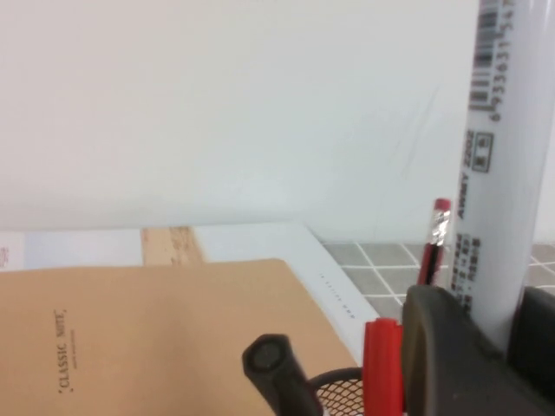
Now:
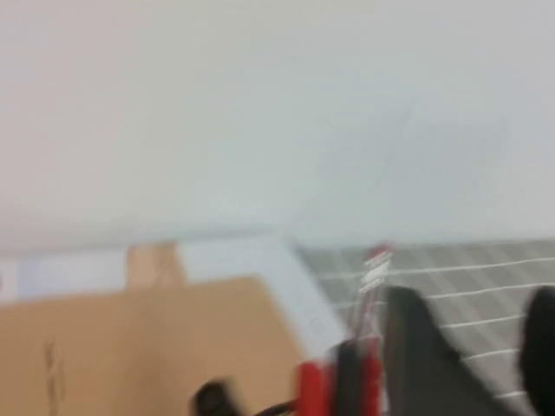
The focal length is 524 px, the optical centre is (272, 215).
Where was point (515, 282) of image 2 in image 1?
[548, 281]
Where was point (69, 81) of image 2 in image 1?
[93, 33]
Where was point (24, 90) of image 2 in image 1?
[45, 41]
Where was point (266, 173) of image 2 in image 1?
[293, 152]
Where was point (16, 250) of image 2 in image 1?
[22, 223]
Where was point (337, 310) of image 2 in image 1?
[369, 299]
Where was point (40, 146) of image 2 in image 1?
[56, 106]
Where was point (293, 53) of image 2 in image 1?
[330, 18]
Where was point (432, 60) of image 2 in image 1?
[471, 36]
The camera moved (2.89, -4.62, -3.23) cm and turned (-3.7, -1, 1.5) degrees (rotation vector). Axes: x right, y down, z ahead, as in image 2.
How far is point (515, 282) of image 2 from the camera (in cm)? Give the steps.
Same point in image 1: (548, 281)
Lens distortion: small
Corrected for the turn = (548, 281) rotated by (3.7, 1, -1.5) degrees = (559, 240)
Parallax in x = 559 - 515 = 44 px
Pixels from centre = 559 - 272 = 287 px
Depth = (focal length * move right - pixels from centre * move ahead) / parallax = (524 * 2.89 - 287 * (-3.23)) / 44 = (1514.36 - (-927.01)) / 44 = 2441.37 / 44 = 55.5 cm
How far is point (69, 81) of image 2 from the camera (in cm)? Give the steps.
Same point in image 1: (93, 33)
Lens distortion: small
Corrected for the turn = (93, 33) rotated by (3.7, 1, -1.5) degrees = (94, 0)
Parallax in y = 0 - 81 = -81 px
Pixels from centre = 0 - 215 = -215 px
Depth = (focal length * move down - pixels from centre * move ahead) / parallax = (524 * (-4.62) - (-215) * (-3.23)) / (-81) = (-2420.88 - 694.45) / (-81) = -3115.33 / (-81) = 38.5 cm
